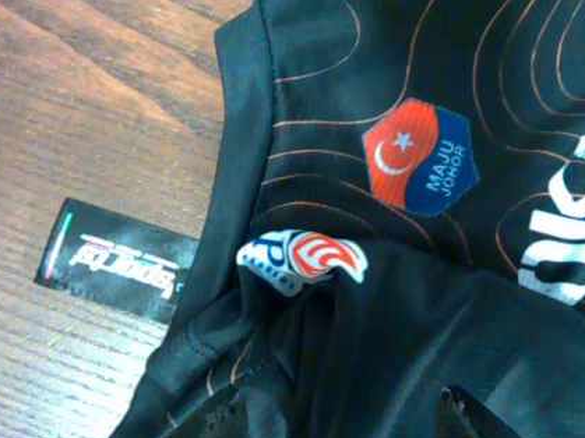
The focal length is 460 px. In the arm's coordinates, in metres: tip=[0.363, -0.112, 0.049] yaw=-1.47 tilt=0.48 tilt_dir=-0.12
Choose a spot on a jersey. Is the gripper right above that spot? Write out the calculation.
Jersey: pixel (476, 321)
Where the gripper would land: (325, 371)
Offset right in the image: about 0.046 m
Offset up in the image: about 0.012 m
Image right, in the arm's axes = (cos(yaw), sin(yaw)) = (cos(-1.47), sin(-1.47)) = (0.101, -0.995)
Image up, in the arm's axes = (-sin(yaw), cos(yaw)) = (0.995, 0.101)
Move = offset right * image right + offset up * image up = 0.046 * (0.101, -0.995) + 0.012 * (0.995, 0.101) = (0.017, -0.045) m
New position = tip + move = (0.363, -0.112) + (0.017, -0.045) = (0.380, -0.157) m
Distance to move = sqrt(0.017^2 + (-0.045)^2) = 0.048 m
Lined up (within 0.02 m)? 0.048 >= 0.02, so no
